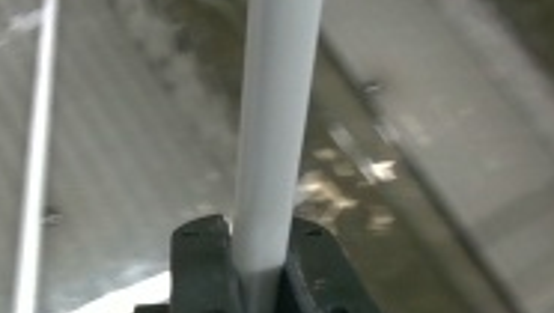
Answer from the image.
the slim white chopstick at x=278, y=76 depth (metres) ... 0.078
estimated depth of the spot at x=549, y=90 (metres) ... 0.365
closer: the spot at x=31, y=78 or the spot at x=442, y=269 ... spot at x=442, y=269
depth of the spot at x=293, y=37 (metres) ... 0.076
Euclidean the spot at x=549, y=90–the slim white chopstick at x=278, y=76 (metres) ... 0.321
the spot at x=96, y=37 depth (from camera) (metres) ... 0.288
